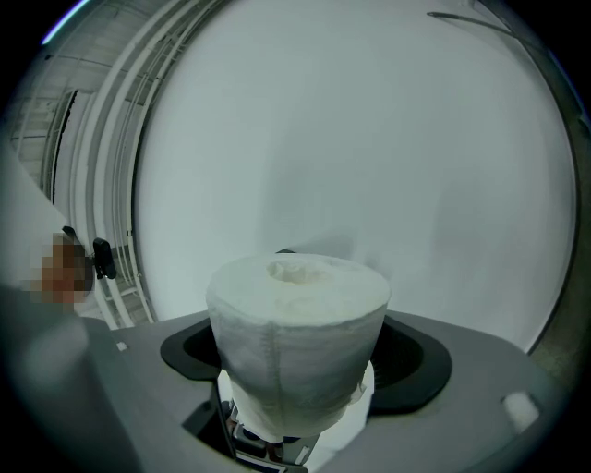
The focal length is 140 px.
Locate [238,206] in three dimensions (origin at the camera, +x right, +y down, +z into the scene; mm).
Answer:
(-124, -67, 284)

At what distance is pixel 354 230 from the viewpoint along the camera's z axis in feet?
0.747

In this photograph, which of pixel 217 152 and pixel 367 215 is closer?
pixel 367 215

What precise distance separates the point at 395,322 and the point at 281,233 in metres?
0.229

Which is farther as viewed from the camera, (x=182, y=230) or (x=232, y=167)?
(x=182, y=230)

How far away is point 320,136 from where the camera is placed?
0.693 feet

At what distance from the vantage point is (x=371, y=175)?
203 mm

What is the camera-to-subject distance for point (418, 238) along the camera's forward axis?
0.193m

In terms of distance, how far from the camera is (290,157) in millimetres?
236

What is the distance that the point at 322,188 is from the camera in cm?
23.0

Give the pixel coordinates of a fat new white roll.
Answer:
[295, 342]

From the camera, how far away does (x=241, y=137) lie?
254 mm

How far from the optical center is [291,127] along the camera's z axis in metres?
0.222

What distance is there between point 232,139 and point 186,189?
211 mm

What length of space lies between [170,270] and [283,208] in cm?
56.2

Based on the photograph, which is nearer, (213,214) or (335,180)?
(335,180)

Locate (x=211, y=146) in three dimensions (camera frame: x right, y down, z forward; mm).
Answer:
(-211, -228, 281)

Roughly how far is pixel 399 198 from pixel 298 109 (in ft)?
0.800
